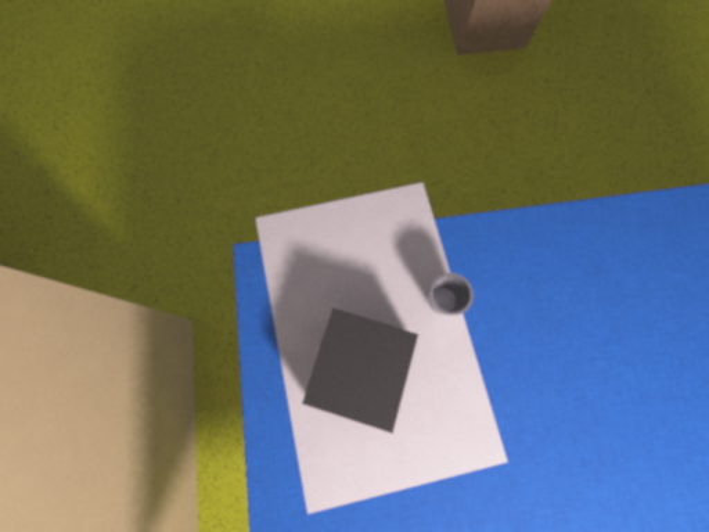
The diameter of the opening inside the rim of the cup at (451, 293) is 49 mm.
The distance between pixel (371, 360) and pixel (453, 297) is 165 mm.
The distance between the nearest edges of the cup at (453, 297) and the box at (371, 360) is 44 mm.
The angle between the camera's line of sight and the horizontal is 75°.
